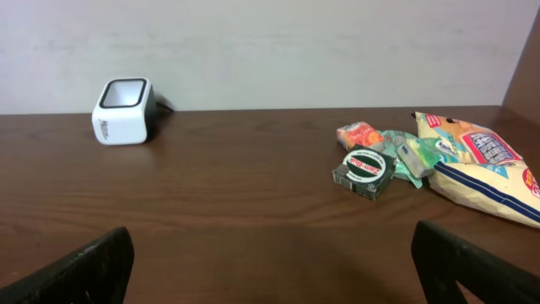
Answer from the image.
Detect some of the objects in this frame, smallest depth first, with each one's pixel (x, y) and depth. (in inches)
- yellow snack bag: [488, 176]; 12.5 in
- dark green box: [366, 171]; 14.4 in
- green plastic packet: [392, 139]; 17.1 in
- orange plastic packet: [362, 133]; 17.4 in
- white cube device: [125, 111]; 18.3 in

